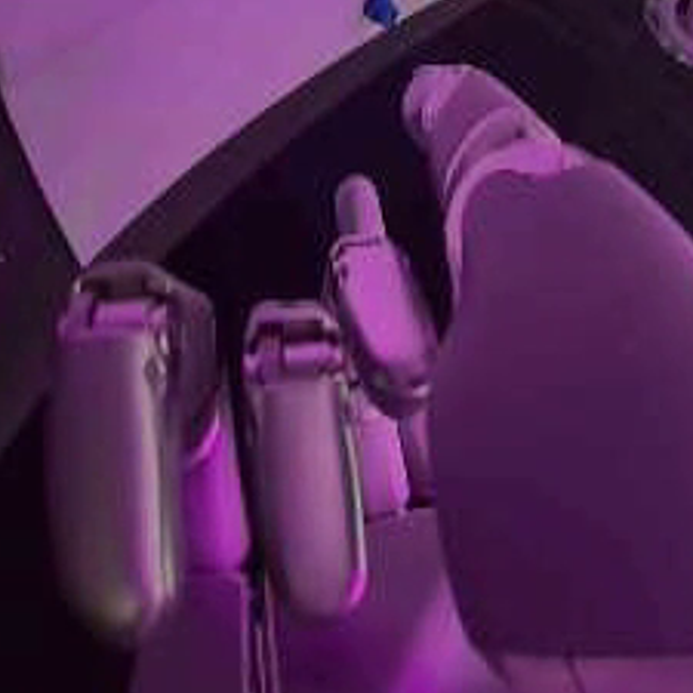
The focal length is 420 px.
Q: I'm trying to figure out if point column 217, row 90 or point column 343, row 66 is closer to the camera. Which?
A: point column 217, row 90
Q: Would you say point column 438, row 4 or point column 115, row 214 is farther from the camera?
A: point column 438, row 4
Q: what's the real distance point column 217, row 90 to point column 115, row 214
Report lengths in meters.
A: 0.07
Q: Estimate the distance between the camera and point column 266, row 127. Report lengths in meters.
A: 0.29
Q: From the camera, how far is point column 130, row 109, in meters?
A: 0.16
Q: Is distance camera to point column 201, row 180 smaller than 0.6 m? True or false?
A: true
